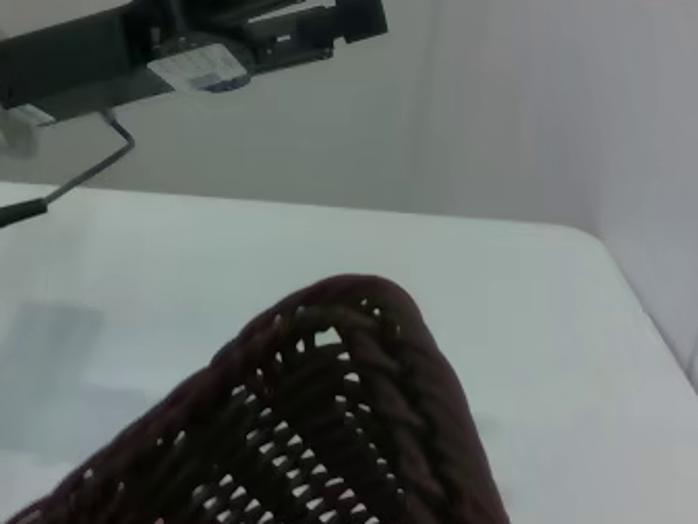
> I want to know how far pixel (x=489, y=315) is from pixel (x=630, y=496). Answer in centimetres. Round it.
I get 19cm.
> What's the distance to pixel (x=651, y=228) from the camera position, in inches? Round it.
Around 31in.
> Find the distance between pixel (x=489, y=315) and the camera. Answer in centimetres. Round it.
80cm from the camera.
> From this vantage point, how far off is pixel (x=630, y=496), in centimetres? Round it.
I'd estimate 64cm.
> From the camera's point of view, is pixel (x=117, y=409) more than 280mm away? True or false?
true
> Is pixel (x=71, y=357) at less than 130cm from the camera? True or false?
true
